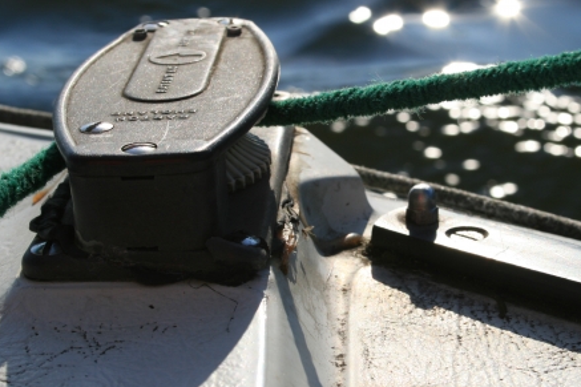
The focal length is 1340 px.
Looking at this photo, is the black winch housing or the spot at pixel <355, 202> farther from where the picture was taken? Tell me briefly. Probably the spot at pixel <355, 202>.
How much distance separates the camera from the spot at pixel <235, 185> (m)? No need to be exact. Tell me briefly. 0.41 m from the camera.
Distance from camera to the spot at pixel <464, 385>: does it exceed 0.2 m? yes
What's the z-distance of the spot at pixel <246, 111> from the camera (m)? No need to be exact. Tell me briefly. That's 0.39 m.
